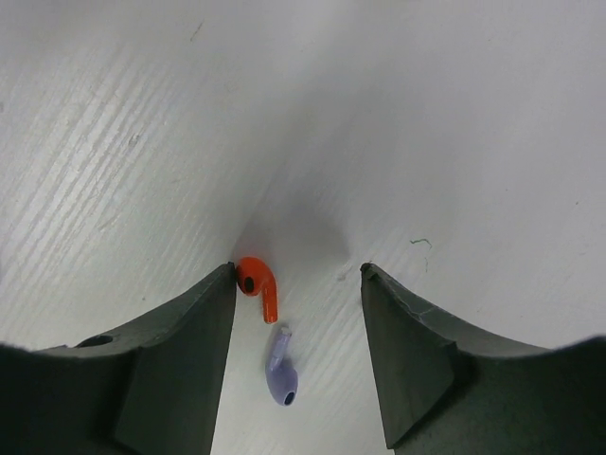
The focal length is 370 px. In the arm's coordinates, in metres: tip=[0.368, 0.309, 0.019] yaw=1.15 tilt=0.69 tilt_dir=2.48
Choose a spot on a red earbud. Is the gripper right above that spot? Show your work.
Red earbud: pixel (258, 285)
Spot straight below the gripper: (295, 264)
Gap right in the picture: about -0.016 m
Gap up in the picture: about -0.006 m
Picture right, in the arm's axes = (cos(yaw), sin(yaw)) = (cos(1.15), sin(1.15)) = (0.408, 0.913)
Picture up, in the arm's axes = (-sin(yaw), cos(yaw)) = (-0.913, 0.408)
Move = gap right * picture right + gap up * picture up = -0.016 * (0.408, 0.913) + (-0.006) * (-0.913, 0.408) = (-0.001, -0.017) m
New position = tip + move = (0.368, 0.309) + (-0.001, -0.017) = (0.367, 0.292) m
Length of the move = sqrt((-0.001)^2 + (-0.017)^2) = 0.017 m
Lined up (within 0.02 m)? 0.017 < 0.02, so yes
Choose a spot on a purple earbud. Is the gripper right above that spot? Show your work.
Purple earbud: pixel (281, 373)
Spot straight below the gripper: (295, 264)
Gap right in the picture: about -0.007 m
Gap up in the picture: about -0.051 m
Picture right, in the arm's axes = (cos(yaw), sin(yaw)) = (cos(1.15), sin(1.15)) = (0.408, 0.913)
Picture up, in the arm's axes = (-sin(yaw), cos(yaw)) = (-0.913, 0.408)
Move = gap right * picture right + gap up * picture up = -0.007 * (0.408, 0.913) + (-0.051) * (-0.913, 0.408) = (0.044, -0.027) m
New position = tip + move = (0.368, 0.309) + (0.044, -0.027) = (0.412, 0.282) m
Length of the move = sqrt(0.044^2 + (-0.027)^2) = 0.052 m
Lined up (within 0.02 m)? 0.052 >= 0.02, so no
